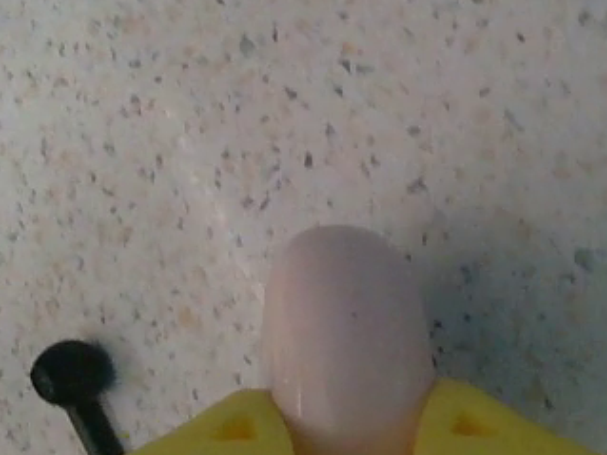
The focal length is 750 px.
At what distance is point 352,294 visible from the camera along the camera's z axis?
9.2 cm

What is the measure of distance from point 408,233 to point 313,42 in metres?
0.041

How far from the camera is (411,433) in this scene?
8.5 centimetres

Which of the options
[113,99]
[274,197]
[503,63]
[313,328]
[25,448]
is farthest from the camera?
[25,448]

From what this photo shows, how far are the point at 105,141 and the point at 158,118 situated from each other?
0.054 ft

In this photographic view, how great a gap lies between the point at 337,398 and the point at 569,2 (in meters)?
0.076

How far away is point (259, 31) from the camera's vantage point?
0.149m

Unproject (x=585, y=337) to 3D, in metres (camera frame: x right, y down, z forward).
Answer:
(0.046, 0.018, 0.122)

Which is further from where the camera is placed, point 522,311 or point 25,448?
point 25,448

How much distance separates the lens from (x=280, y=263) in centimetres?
10.1

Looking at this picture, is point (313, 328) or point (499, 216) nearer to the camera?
point (313, 328)

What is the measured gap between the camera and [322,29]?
14.2cm

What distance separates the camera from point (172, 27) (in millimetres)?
161

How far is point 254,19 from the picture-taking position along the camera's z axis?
150 mm

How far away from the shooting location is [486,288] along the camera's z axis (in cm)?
13.0

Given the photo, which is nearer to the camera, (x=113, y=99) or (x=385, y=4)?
(x=385, y=4)

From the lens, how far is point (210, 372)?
0.162 meters

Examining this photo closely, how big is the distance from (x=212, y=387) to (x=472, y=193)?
7.1cm

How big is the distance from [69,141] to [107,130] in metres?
0.013

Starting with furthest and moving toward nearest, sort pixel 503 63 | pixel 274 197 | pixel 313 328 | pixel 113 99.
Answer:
pixel 113 99
pixel 274 197
pixel 503 63
pixel 313 328

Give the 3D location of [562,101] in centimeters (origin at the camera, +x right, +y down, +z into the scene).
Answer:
(4.3, -2.1, 12.0)

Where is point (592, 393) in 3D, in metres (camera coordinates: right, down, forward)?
(0.047, 0.027, 0.122)
